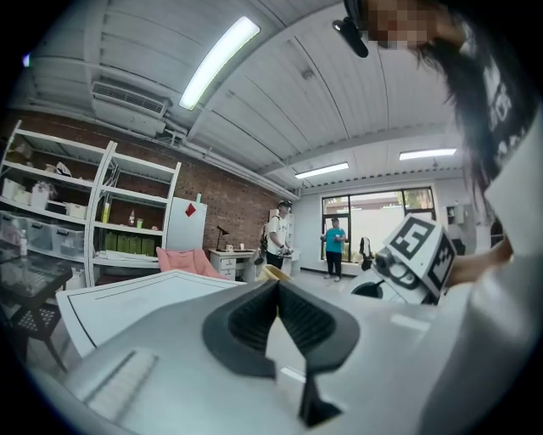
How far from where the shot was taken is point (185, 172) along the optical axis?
2.18 m

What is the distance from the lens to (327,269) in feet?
12.89

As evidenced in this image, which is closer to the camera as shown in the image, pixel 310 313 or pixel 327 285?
pixel 310 313

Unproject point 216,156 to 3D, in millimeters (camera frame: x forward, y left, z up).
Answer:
(2289, 1157, 1223)

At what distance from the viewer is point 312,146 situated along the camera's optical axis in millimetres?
2422

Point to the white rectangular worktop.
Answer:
[126, 297]

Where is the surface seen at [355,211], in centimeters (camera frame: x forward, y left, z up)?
(388.5, -274.1, 19.5)

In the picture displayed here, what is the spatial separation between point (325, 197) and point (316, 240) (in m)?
1.60

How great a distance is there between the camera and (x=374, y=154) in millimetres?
2319

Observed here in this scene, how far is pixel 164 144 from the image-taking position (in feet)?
5.72

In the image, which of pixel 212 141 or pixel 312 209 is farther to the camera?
pixel 312 209

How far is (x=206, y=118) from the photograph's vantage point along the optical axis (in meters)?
1.72

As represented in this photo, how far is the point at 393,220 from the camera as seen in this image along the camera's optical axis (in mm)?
3152

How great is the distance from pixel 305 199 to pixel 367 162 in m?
2.50

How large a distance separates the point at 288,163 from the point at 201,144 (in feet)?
6.65

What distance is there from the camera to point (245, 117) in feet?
5.83

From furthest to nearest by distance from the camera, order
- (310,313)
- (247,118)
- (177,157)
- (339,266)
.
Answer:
(339,266) → (177,157) → (247,118) → (310,313)

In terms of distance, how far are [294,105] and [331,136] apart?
95.3cm
